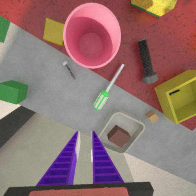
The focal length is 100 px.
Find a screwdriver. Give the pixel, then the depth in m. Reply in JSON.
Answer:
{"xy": [105, 92], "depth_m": 0.245}

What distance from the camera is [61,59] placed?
23.2 centimetres

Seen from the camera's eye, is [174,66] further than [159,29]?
Yes

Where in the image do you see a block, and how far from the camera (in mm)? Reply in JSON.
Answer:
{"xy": [118, 136], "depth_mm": 284}

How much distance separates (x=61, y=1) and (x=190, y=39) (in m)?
0.285

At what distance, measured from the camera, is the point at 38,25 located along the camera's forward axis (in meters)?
0.205

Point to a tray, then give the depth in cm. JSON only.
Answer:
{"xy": [124, 125], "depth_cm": 30.3}

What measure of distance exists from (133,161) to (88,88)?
151.7cm

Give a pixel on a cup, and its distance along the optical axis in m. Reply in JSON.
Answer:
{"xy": [92, 35], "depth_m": 0.216}

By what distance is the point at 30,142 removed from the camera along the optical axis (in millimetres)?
510

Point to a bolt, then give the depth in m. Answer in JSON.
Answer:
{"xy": [68, 69], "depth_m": 0.234}

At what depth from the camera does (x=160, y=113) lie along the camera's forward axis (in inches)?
11.98

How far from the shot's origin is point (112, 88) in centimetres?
26.6

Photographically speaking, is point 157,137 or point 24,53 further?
point 157,137

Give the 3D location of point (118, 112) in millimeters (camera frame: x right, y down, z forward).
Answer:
(51, 37, 266)

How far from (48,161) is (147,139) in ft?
1.469

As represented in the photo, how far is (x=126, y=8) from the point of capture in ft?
0.689

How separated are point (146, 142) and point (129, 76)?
0.218 m

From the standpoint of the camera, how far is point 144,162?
1.423 m

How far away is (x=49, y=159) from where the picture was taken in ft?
1.621

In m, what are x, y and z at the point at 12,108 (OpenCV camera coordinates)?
(-0.842, 0.098, 1.005)

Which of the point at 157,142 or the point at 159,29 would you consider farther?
the point at 157,142
